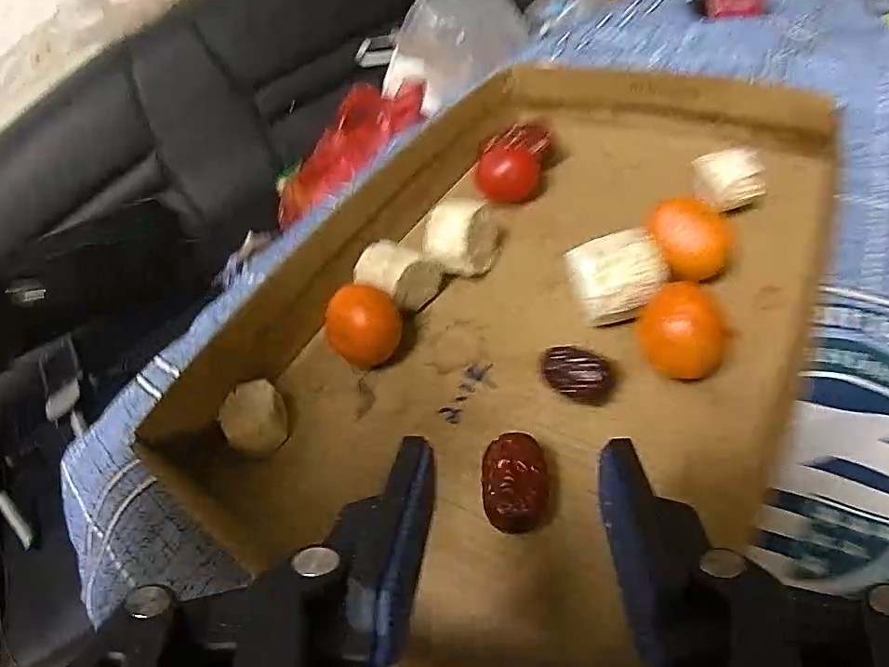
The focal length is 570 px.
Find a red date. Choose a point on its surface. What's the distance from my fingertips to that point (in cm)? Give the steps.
Where the fingertips would meet: at (516, 461), depth ≈ 12.9 cm
Red date: at (515, 480), depth ≈ 16.5 cm
Ahead = object depth − fingertip depth = 16.5 − 12.9 = 3.6 cm
Right of the fingertips ≈ 0.0 cm
Down from the fingertips ≈ 1.6 cm
Straight-line distance = √(ahead² + right² + down²) = √(3.6² + 0.0² + 1.6²) = 3.9 cm
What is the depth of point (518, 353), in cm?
21.9
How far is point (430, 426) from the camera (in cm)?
20.4
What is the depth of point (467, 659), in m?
0.145
